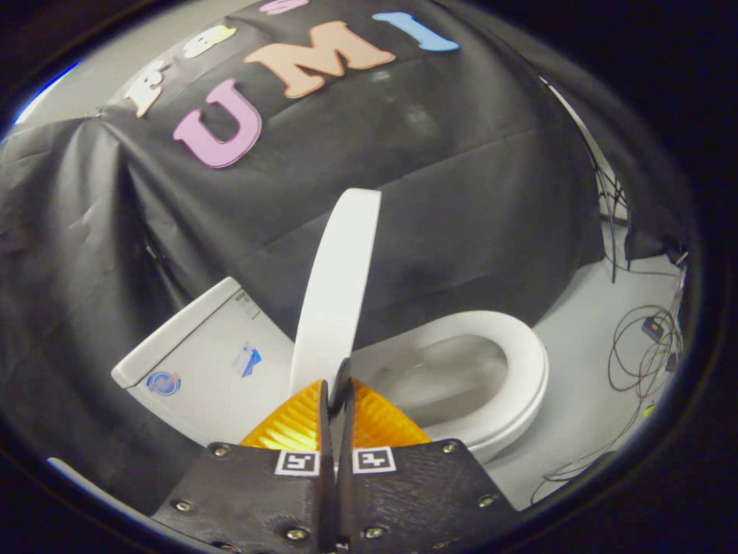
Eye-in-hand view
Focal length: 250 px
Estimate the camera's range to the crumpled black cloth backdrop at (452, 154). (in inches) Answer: Approximately 21.6 in.
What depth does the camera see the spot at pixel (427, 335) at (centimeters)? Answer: 48.0 cm, roughly.
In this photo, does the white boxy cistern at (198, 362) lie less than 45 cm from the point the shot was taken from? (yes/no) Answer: Yes
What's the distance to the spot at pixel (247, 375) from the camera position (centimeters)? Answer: I'd say 37.3 cm.
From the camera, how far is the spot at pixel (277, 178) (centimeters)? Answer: 62.1 cm.
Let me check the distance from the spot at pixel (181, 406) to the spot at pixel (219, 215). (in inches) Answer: Best guess: 26.3 in.
